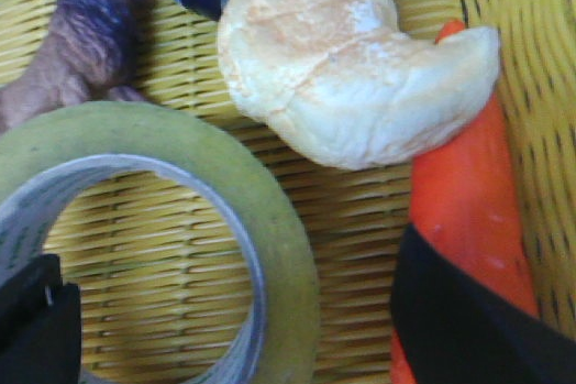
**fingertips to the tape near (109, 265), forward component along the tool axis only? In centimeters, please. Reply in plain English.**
Estimated 8.8 cm.

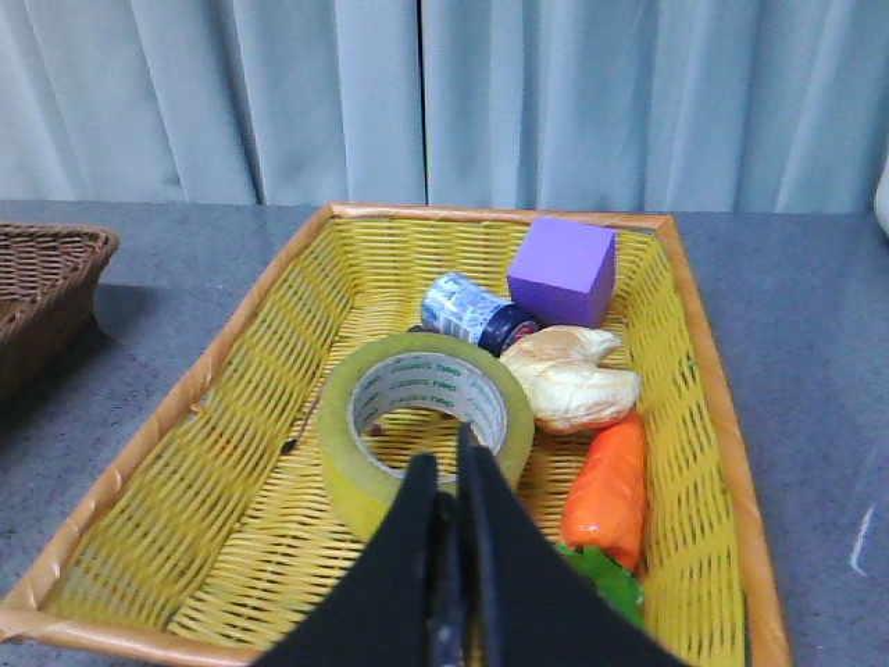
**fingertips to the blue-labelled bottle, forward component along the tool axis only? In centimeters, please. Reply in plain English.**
Estimated 34.7 cm.

